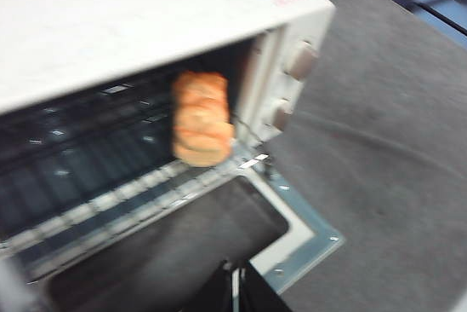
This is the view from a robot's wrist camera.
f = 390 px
**Find the true width of the bread at 201,117. Answer in a sentence.**
I'd put it at 5.4 cm.

**From end to end, how long is the bread at 201,117? Tell me briefly.**
About 9.8 cm.

**How far does the camera sit from the lowered door at 169,271? Tell me briefly.**
Somewhere near 38.7 cm.

